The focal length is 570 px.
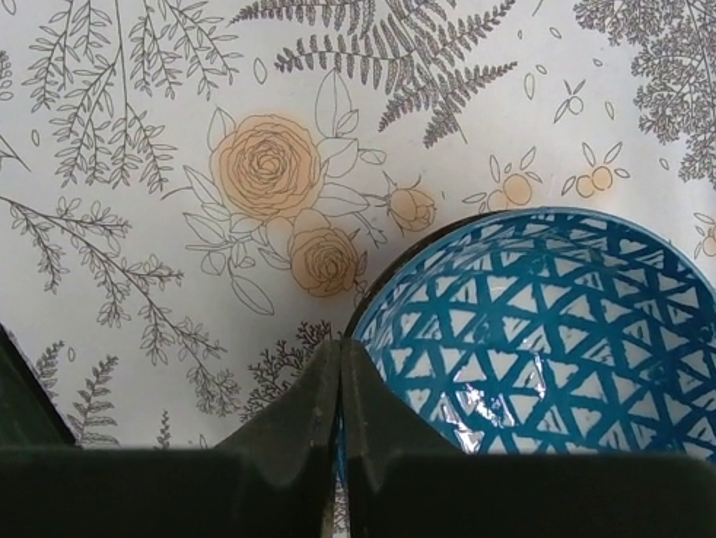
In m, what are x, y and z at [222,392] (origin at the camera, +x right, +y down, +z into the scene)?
(-0.052, 0.048, 0.218)

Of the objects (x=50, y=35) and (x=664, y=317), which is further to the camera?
(x=50, y=35)

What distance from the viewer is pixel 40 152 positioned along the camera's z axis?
203 millimetres

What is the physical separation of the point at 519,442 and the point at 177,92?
178 millimetres

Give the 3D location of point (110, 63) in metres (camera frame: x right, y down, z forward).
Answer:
(-0.090, -0.074, 0.205)

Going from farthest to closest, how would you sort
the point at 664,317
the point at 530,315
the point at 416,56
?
the point at 416,56, the point at 530,315, the point at 664,317

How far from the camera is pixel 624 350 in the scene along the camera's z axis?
0.618 ft

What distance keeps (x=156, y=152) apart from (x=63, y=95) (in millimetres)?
38

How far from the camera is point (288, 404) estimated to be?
0.321 feet

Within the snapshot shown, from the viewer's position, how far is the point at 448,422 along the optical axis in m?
0.204

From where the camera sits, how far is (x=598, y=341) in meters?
0.193

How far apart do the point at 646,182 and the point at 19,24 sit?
0.248m

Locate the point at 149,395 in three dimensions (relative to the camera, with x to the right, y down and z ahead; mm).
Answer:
(-79, 48, 214)

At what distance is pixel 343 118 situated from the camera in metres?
0.219

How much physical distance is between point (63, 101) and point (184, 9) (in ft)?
0.180

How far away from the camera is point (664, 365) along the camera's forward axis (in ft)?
0.588

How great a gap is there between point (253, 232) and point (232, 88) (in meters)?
0.054

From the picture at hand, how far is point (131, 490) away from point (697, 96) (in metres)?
0.272

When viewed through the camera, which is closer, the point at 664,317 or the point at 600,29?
the point at 664,317

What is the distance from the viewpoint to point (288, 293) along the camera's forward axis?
0.721 feet

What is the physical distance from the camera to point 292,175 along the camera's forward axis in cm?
21.7

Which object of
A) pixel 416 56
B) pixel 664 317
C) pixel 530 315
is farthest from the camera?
pixel 416 56

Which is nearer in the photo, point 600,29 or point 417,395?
point 417,395
